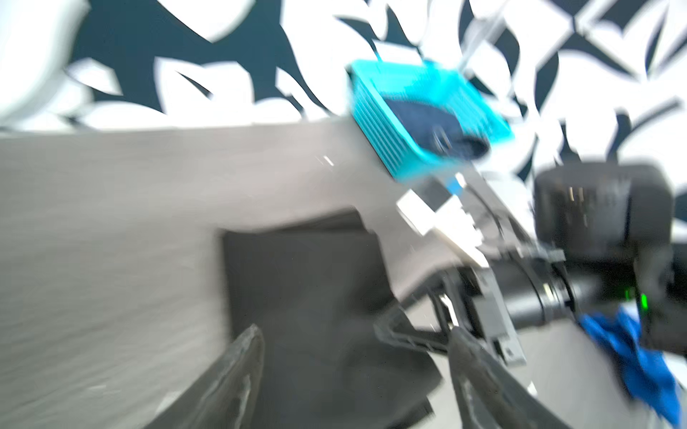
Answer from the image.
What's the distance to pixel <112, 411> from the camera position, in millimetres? about 201 millimetres
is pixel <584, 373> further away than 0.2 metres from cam yes
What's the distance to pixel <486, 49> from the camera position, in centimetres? about 61.7 centimetres
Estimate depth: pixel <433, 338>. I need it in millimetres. about 203 millimetres
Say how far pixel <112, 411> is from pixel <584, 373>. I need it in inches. about 25.1 inches
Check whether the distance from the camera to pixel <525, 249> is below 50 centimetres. yes
